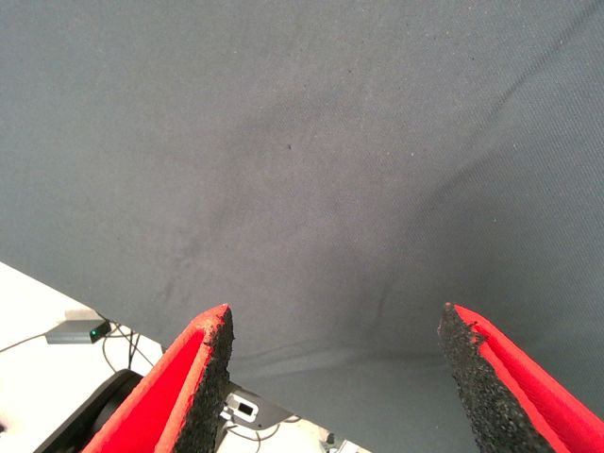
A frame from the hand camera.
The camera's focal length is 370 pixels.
is pixel [103, 417] more distant from the lens than pixel [70, 56]
1) Yes
2) No
Answer: 1) Yes
what depth is pixel [436, 159] at
1) 0.359 meters
2) 0.748 meters
3) 1.558 meters
4) 0.172 meters
Answer: 4) 0.172 meters
Depth to pixel [459, 338], please.
1) 0.130 meters
2) 0.087 meters
Answer: 2) 0.087 meters
